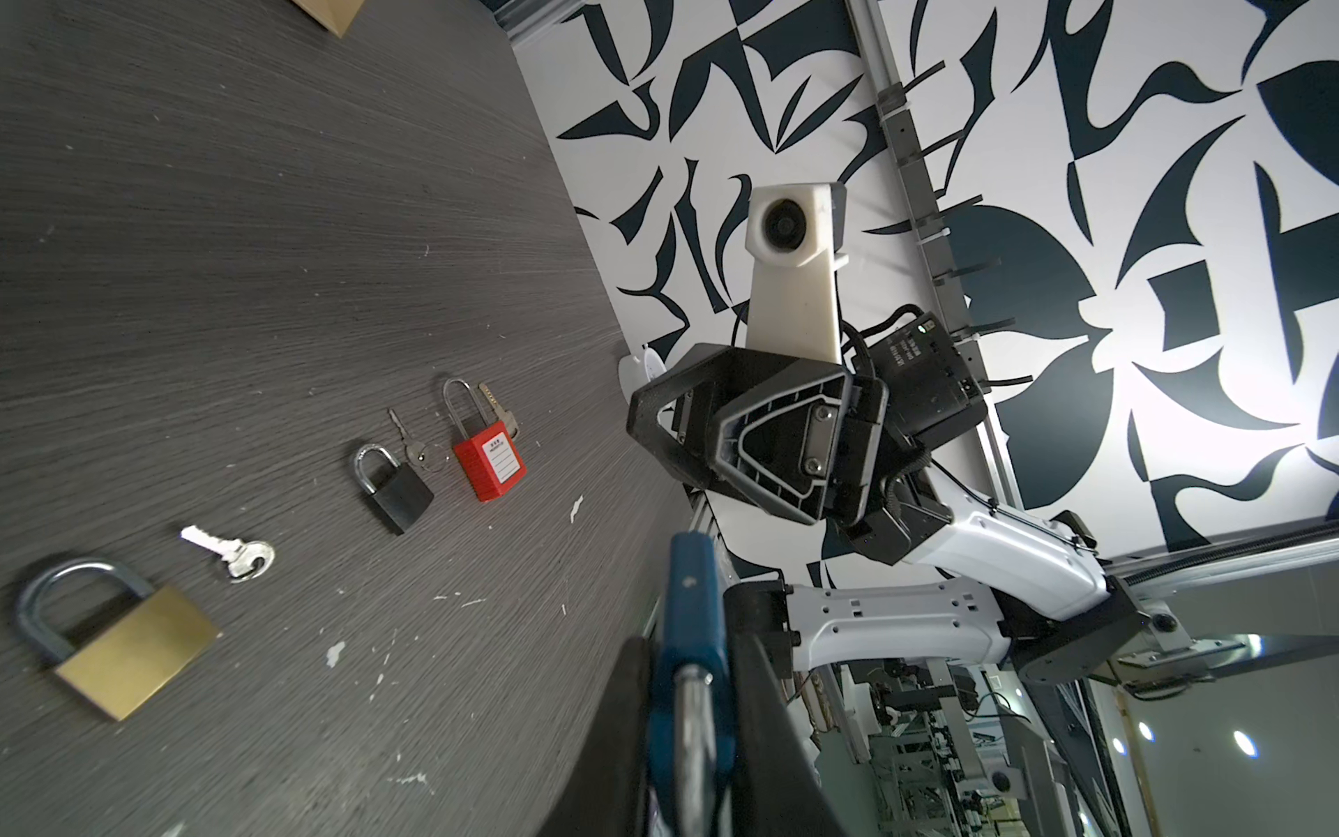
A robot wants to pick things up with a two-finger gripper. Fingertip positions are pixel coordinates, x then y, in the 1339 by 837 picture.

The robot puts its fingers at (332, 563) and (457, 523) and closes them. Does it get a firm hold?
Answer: No

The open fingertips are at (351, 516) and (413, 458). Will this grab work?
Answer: Yes

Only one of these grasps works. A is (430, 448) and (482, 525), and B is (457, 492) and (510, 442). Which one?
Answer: B

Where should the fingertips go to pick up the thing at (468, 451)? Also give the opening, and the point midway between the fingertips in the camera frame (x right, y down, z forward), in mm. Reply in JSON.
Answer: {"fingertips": [[464, 422], [506, 502]], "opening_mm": 66, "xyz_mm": [-154, 45, 358]}

